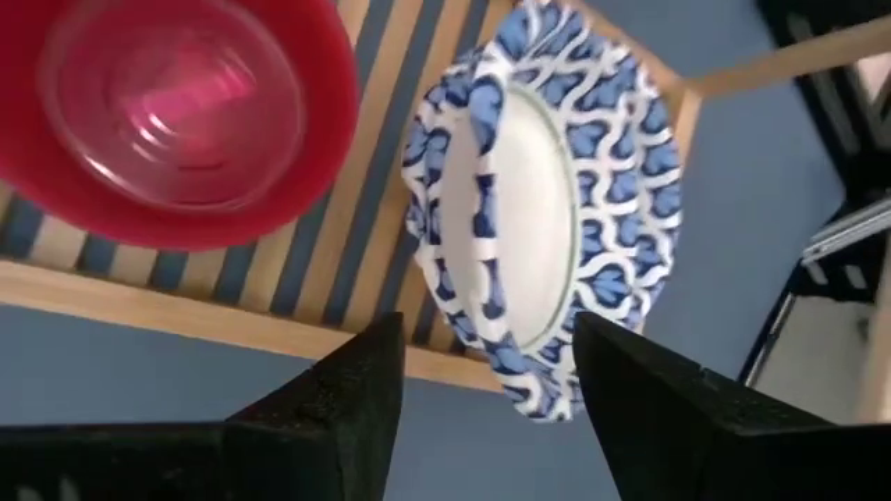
Prompt: Robot, how far forward along the gripper's axis is the red bowl located at (42,169) from your fingertips, in mm? Just the number.
Response: 41

Prompt: am i left of the red bowl located at (42,169)
Response: No

Prompt: wrist cam: the red bowl located at (42,169) above or below the jaws' center line, how far
Report lengths in mm.
Response: up 33

